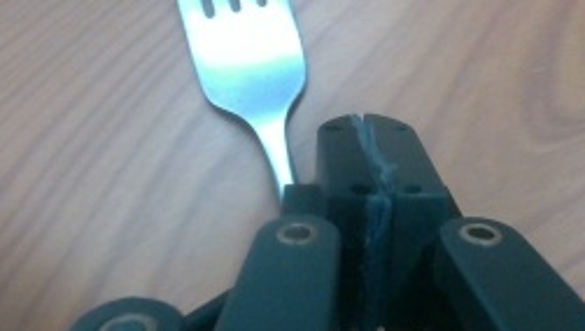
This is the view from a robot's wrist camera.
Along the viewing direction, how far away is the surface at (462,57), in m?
0.120 m, roughly.
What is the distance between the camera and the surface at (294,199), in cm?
8.9 cm.
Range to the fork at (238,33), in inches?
I'd say 4.6 in.
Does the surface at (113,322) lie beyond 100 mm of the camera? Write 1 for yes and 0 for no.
0
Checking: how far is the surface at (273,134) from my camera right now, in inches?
Estimated at 4.5 in.
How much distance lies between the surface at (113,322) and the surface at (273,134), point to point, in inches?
About 2.4 in apart.
